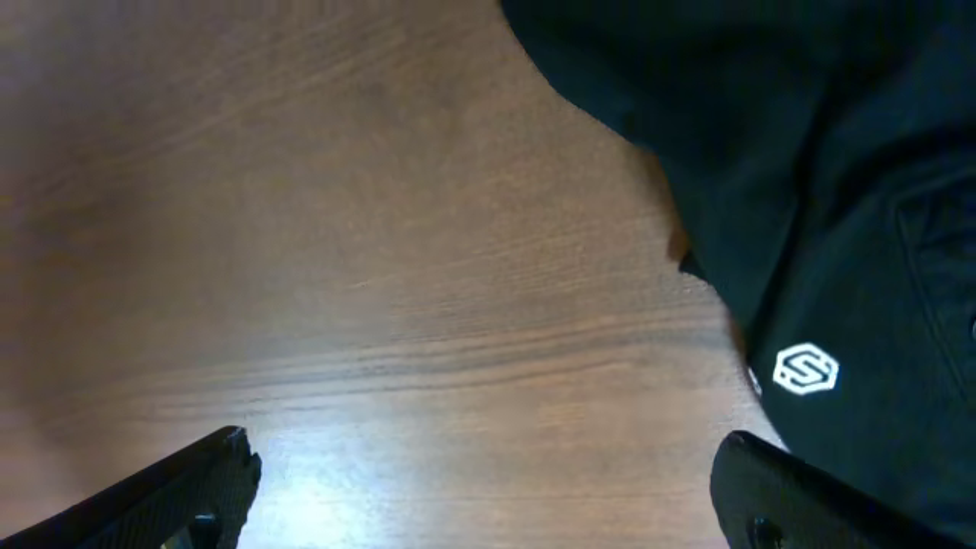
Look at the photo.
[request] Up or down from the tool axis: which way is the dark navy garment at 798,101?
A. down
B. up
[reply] B
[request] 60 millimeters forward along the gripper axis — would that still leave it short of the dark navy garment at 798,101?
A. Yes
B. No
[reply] A
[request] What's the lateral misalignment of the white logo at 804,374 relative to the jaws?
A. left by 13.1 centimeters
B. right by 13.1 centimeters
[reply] B
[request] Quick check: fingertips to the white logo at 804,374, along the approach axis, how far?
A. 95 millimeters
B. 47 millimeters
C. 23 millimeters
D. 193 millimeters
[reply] A
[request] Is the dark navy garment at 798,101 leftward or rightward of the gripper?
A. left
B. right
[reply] B
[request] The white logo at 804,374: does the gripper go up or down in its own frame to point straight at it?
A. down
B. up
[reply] A
